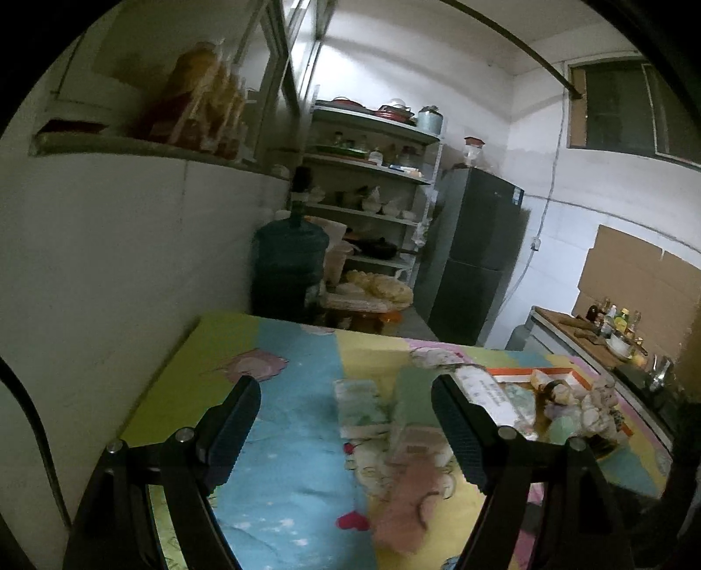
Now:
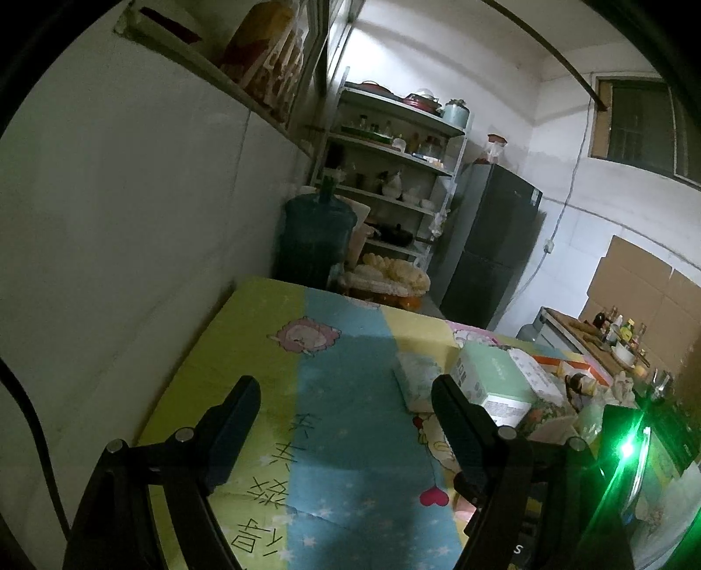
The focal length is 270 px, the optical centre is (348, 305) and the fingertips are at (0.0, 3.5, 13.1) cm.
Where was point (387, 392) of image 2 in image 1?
[321, 419]
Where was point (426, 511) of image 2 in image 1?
[343, 534]
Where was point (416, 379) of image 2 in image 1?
[350, 406]
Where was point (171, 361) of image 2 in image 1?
[138, 389]
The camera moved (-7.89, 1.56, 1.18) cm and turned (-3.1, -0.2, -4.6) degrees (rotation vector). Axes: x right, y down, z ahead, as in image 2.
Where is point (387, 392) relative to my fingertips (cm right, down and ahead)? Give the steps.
Match in image 1: (321, 419)
Lens distortion: small
Corrected for the turn = (321, 419) rotated by (3.1, 0.2, 4.6) degrees = (314, 400)
Shift in x = 314 - 387 = -73 px
Pixels from centre = 314 - 348 = -34 px
Depth = (focal length * move right - pixels from centre * move ahead) / shift = (270 * (-7.89) - (-34) * 1.18) / (-73) = (-2130.3 - (-40.12)) / (-73) = -2090.18 / (-73) = 28.6 cm
Right of the camera ≈ 4.3 cm
Down from the camera ≈ 9.5 cm
From the fingertips = (right, down, depth) - fingertips = (4.3, 9.5, 28.6) - (0.0, 3.5, 13.1) = (4.3, 6.0, 15.5) cm
Would the fingertips close on that exact spot? no
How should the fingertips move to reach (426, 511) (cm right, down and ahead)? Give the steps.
Match in image 1: (343, 534)
Lens distortion: too large to triangulate
Depth by eye ≈ 15.9 cm
Right of the camera ≈ 6.1 cm
Down from the camera ≈ 16.0 cm
From the fingertips = (right, down, depth) - fingertips = (6.1, 16.0, 15.9) - (0.0, 3.5, 13.1) = (6.1, 12.5, 2.8) cm
Would the fingertips close on that exact spot? no
